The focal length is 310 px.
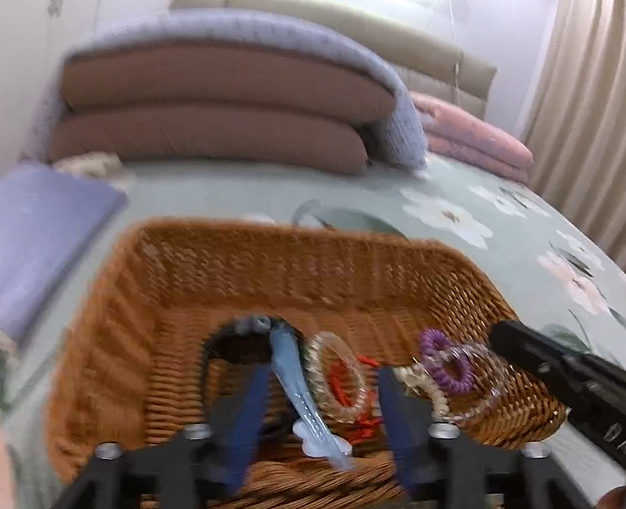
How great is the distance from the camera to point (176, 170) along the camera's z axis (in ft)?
1.522

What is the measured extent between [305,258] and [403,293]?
95 mm

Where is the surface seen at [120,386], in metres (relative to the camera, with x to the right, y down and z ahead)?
(-0.104, 0.067, 0.133)

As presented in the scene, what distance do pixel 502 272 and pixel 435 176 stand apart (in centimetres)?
46.8

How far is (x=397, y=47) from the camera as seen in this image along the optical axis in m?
1.364

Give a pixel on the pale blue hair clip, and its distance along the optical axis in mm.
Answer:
(298, 389), 136 mm

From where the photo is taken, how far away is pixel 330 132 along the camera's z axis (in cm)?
55.0

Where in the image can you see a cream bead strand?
[425, 389]

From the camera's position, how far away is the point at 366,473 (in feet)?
0.313

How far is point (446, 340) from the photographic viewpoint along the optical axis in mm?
216

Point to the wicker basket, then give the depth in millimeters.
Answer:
(280, 493), 84 millimeters

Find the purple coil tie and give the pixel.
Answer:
(447, 367)

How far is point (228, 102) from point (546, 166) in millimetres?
2028

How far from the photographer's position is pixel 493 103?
1.732m

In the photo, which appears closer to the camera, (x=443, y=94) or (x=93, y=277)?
(x=93, y=277)

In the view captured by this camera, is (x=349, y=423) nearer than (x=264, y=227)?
Yes

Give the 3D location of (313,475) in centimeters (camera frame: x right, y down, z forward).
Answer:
(0.0, 7.9, 9.2)

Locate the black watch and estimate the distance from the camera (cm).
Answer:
(240,346), 15.1 cm

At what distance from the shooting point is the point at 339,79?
1.664 ft

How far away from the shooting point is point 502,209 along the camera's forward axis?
72.5cm

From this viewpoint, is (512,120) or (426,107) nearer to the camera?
(426,107)

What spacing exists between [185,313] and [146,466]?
163 mm

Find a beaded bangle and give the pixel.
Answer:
[336,379]
